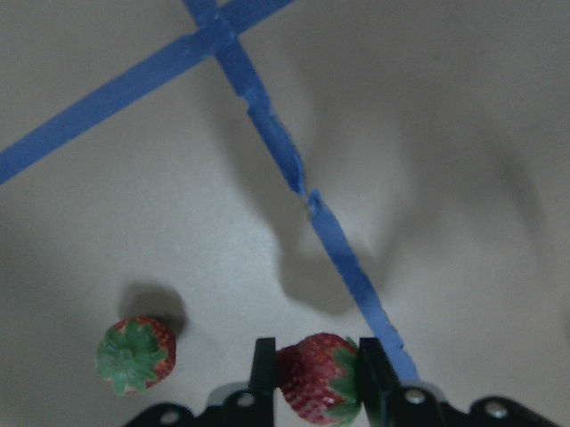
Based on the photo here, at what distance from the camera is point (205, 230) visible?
0.547 ft

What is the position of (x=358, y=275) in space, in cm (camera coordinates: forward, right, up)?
(17.0, 3.0, -2.5)

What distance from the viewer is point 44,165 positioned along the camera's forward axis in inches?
6.31

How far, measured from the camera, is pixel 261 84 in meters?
0.141

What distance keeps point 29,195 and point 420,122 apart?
0.504 ft

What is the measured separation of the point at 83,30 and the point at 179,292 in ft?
0.351

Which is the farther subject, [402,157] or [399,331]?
[399,331]

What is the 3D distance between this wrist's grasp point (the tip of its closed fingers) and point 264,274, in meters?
0.041

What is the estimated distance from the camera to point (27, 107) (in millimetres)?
151

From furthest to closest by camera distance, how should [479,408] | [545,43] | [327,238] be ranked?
[327,238], [545,43], [479,408]

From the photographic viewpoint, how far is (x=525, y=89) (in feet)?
0.440

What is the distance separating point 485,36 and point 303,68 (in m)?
0.058

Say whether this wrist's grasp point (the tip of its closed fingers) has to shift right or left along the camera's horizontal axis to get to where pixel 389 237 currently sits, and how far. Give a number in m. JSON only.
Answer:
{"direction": "right", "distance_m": 0.028}

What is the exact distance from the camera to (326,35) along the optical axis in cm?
13.2

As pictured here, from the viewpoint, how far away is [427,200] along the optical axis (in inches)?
6.05

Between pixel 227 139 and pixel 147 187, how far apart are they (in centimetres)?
3.8

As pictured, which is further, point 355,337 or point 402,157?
point 355,337

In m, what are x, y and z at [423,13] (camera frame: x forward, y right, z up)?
(0.127, 0.042, 0.062)

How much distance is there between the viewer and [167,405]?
0.349 ft

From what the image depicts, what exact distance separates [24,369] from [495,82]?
0.820 feet

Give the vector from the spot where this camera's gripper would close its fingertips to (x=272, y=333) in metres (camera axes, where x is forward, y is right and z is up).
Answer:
(0.026, -0.019, 0.004)

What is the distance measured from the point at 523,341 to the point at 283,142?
0.134 meters

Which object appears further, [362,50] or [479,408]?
[362,50]

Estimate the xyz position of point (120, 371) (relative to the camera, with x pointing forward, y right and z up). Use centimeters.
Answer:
(16.4, -6.6, -6.2)

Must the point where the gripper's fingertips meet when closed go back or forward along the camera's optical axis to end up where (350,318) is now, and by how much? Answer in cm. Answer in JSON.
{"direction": "forward", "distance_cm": 1.9}

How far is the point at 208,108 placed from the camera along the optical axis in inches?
5.72

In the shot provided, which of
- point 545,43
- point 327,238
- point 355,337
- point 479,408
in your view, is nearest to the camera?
point 479,408
